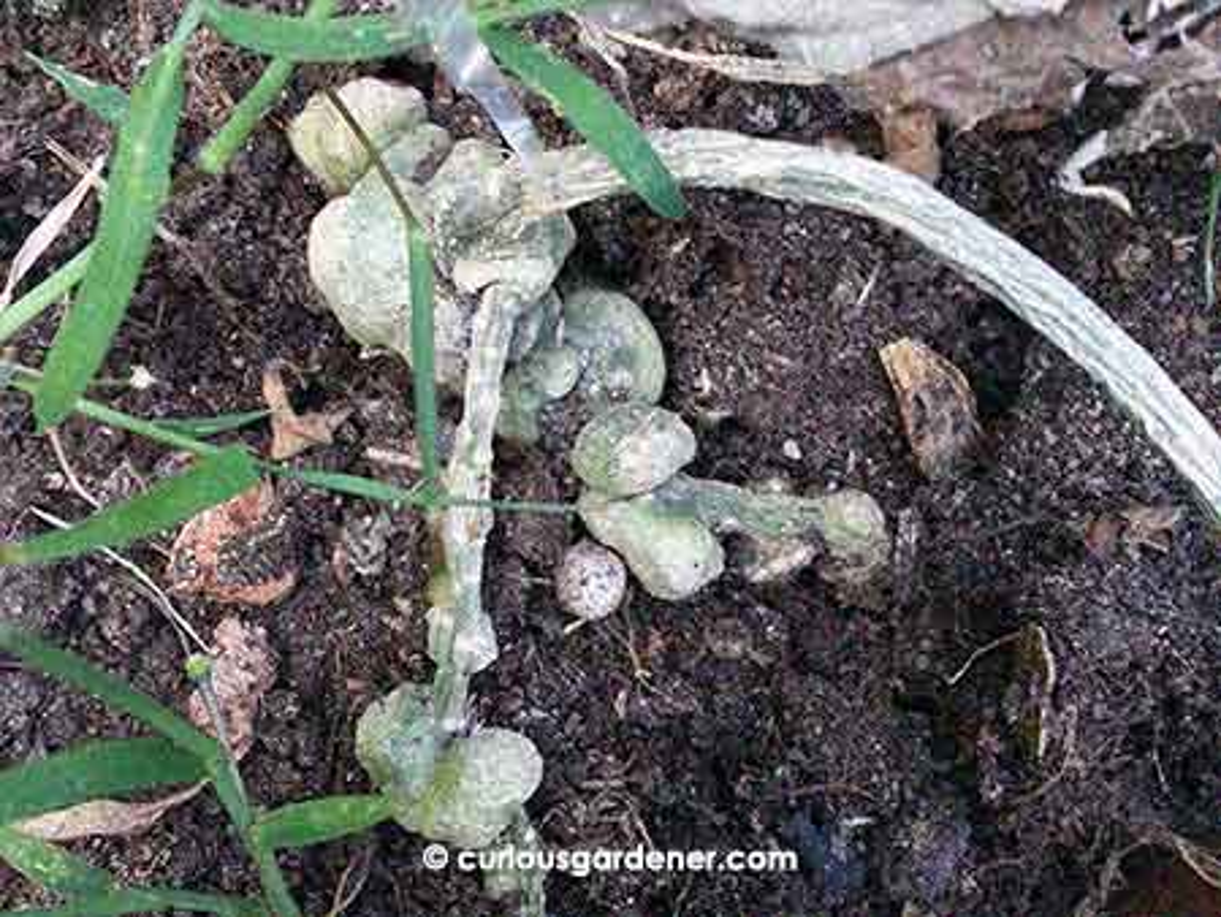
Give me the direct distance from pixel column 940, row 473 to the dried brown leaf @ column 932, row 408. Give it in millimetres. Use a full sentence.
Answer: The distance of pixel column 940, row 473 from the dried brown leaf @ column 932, row 408 is about 13 mm.
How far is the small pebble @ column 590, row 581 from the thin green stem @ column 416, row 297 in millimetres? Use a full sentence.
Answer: The distance of the small pebble @ column 590, row 581 from the thin green stem @ column 416, row 297 is about 75 mm.
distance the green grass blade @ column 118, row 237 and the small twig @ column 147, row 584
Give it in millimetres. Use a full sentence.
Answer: Going straight from the green grass blade @ column 118, row 237 to the small twig @ column 147, row 584 covers 106 mm.
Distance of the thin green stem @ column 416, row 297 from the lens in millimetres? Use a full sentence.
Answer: The z-distance from the camera to the thin green stem @ column 416, row 297 is 425 mm.
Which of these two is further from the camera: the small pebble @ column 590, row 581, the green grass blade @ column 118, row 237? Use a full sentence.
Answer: Seen from the camera, of the small pebble @ column 590, row 581 and the green grass blade @ column 118, row 237 the further one is the small pebble.
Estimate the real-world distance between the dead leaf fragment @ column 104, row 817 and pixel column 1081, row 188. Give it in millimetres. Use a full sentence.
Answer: In the real scene, the dead leaf fragment @ column 104, row 817 and pixel column 1081, row 188 are separated by 228 mm, point to point.
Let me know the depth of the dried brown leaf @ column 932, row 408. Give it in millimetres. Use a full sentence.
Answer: The camera's distance to the dried brown leaf @ column 932, row 408 comes out to 487 mm.
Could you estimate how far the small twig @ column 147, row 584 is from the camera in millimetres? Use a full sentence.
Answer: Measured from the camera, the small twig @ column 147, row 584 is 476 mm away.
